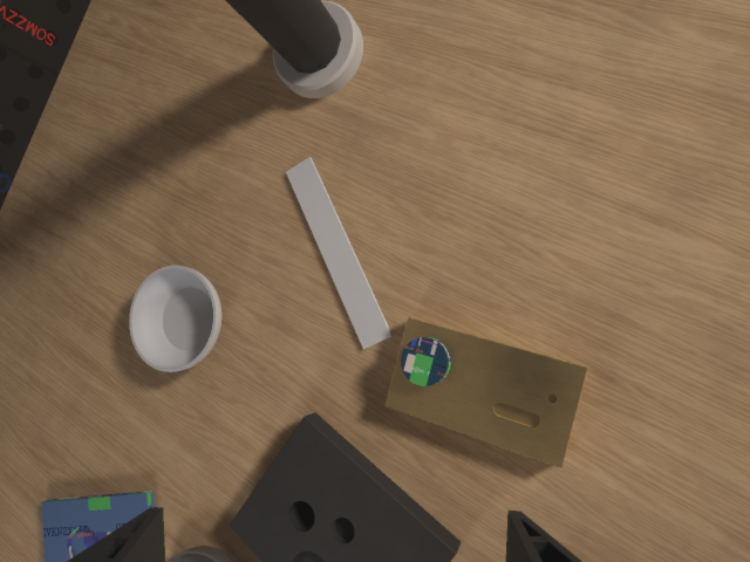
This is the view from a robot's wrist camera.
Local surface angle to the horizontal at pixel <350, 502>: 0 degrees
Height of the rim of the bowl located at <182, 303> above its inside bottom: 2.5 cm
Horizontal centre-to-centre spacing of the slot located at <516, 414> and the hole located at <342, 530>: 17.5 cm
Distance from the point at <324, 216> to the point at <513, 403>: 23.7 cm
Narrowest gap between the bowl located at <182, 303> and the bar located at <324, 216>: 11.1 cm
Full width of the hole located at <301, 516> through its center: 2.6 cm
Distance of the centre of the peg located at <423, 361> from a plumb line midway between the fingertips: 5.1 cm
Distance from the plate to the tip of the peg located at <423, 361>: 1.3 cm
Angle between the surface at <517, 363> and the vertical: 90 degrees
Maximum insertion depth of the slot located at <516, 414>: 0.4 cm
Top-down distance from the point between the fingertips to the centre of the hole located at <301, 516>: 18.3 cm
